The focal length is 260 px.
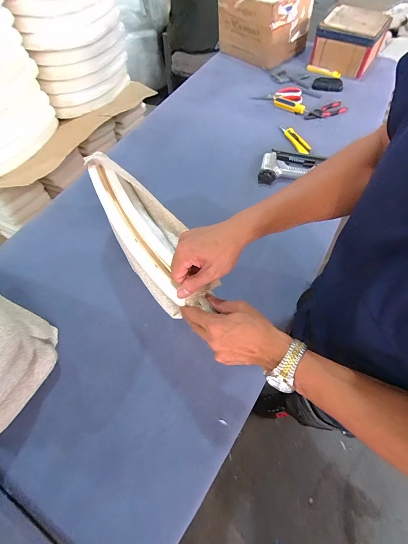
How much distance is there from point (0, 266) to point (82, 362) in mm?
376

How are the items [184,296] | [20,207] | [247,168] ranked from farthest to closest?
[20,207] → [247,168] → [184,296]

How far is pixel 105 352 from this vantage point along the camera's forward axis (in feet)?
1.766

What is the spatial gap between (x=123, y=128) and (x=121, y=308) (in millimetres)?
1226

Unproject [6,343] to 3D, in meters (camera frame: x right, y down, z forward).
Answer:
(-0.294, 0.108, 0.396)

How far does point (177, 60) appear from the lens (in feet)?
6.288

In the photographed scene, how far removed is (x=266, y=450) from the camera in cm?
106.7

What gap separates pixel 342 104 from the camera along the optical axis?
0.928 m

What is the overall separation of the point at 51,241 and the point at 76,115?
78.1 centimetres

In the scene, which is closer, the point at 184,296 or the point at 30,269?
the point at 184,296

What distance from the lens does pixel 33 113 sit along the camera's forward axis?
3.534 feet

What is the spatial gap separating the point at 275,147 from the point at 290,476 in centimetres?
123.6

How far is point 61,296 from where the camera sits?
2.051 feet

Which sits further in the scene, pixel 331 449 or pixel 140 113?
pixel 140 113

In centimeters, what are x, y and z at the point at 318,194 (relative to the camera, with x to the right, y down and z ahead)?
(15.0, -10.0, 33.6)

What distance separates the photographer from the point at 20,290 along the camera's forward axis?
0.638 meters

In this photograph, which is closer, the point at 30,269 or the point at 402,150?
the point at 402,150

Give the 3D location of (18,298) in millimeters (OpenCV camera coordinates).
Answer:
(-432, 63, 624)

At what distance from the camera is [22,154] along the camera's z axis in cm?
106.1

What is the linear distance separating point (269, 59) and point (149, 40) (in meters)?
1.563

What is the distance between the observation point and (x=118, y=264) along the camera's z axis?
0.657 meters

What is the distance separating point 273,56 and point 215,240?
3.723 feet

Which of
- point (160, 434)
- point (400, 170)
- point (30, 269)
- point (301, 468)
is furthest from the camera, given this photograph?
point (301, 468)
